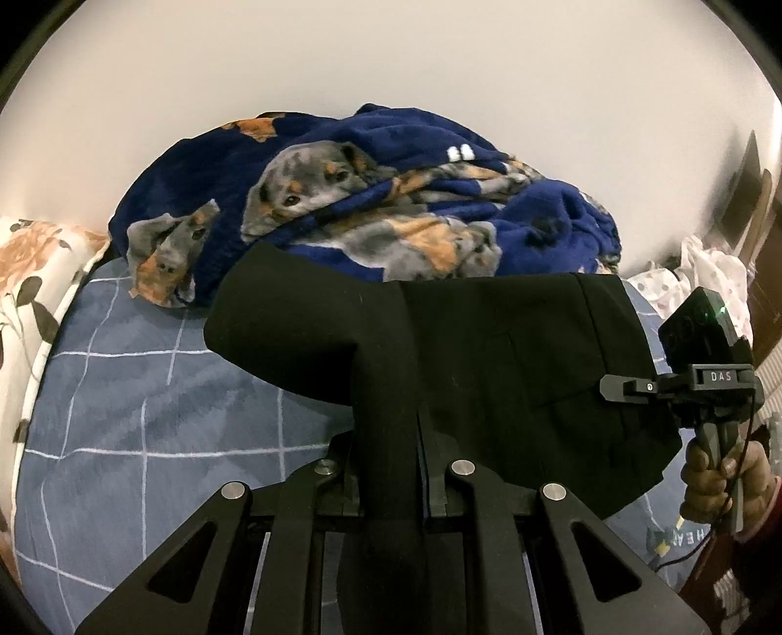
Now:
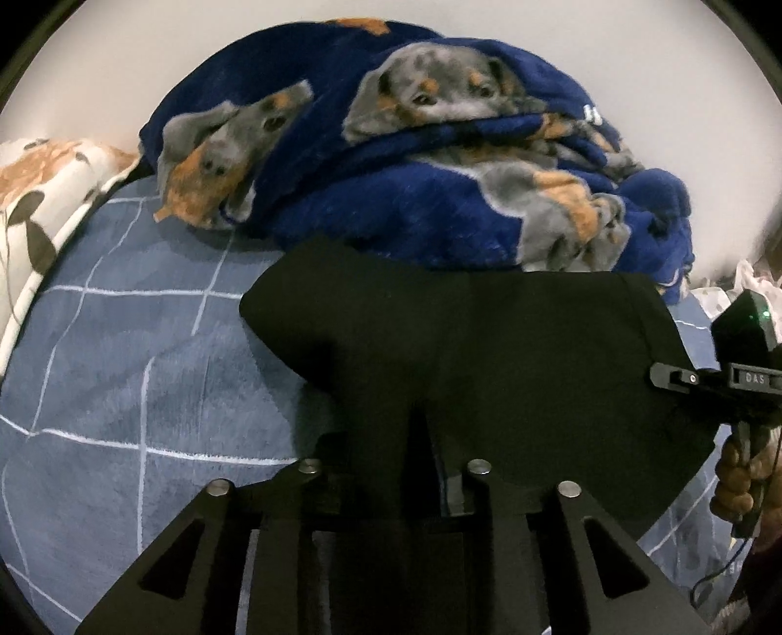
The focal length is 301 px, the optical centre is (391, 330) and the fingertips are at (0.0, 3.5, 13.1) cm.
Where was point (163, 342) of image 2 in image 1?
[150, 386]
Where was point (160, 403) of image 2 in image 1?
[152, 425]
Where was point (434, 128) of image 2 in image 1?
[301, 220]
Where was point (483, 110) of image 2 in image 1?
[337, 195]
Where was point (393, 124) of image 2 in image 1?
[271, 225]
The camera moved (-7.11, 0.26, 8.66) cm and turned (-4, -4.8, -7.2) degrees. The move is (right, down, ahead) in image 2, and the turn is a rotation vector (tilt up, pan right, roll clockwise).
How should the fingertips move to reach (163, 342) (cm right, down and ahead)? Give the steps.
Match in image 1: (150, 386)
Lens distortion: too large to triangulate
Depth ≈ 14.3 cm
Right of the camera ≈ -13.8 cm
Down from the camera ≈ 0.7 cm
Offset = (right, down, depth) − fingertips = (-13.8, 0.7, 14.3) − (0.0, 3.5, 13.1) = (-13.8, -2.8, 1.2) cm
Between the fingers? no
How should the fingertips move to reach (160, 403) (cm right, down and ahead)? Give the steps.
Match in image 1: (152, 425)
Lens distortion: too large to triangulate
Depth ≈ 12.1 cm
Right of the camera ≈ -12.2 cm
Down from the camera ≈ 3.8 cm
Offset = (right, down, depth) − fingertips = (-12.2, 3.8, 12.1) − (0.0, 3.5, 13.1) = (-12.2, 0.3, -1.0) cm
Between the fingers? no
